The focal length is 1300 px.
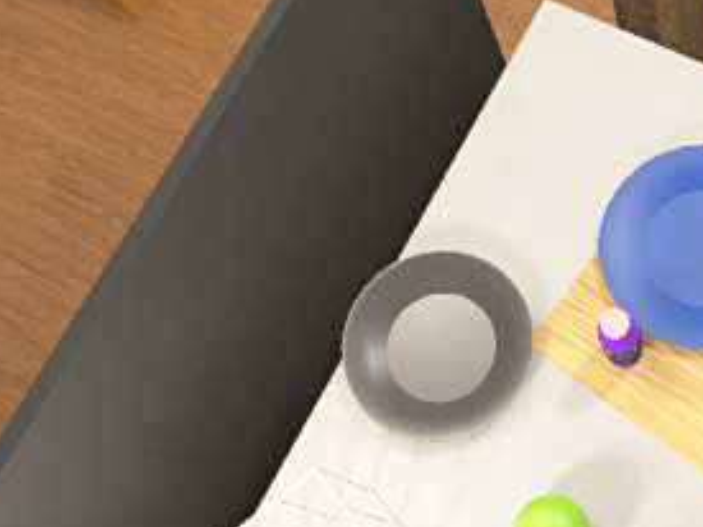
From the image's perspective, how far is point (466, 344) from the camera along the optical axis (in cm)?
149.5

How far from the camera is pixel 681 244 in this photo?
1.46 metres

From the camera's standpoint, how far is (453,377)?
58.58 inches

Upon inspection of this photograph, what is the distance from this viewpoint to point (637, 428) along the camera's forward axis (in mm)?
1417

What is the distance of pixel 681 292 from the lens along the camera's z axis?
1.44 m

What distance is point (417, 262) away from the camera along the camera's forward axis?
1522 mm

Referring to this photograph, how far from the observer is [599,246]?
1468mm

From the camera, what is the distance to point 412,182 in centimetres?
182.6
